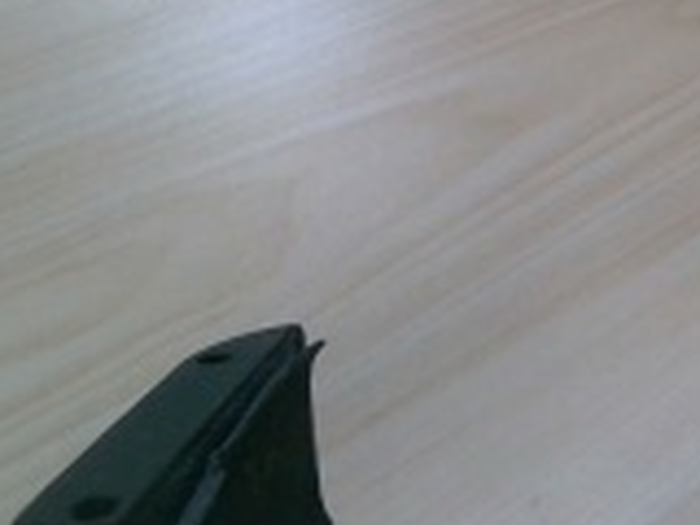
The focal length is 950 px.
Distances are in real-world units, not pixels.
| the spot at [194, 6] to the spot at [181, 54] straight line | 0.8 inches |
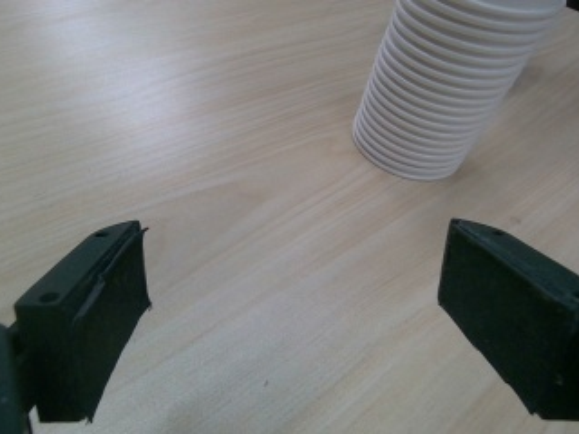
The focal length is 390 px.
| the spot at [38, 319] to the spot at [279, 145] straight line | 7.9 inches |
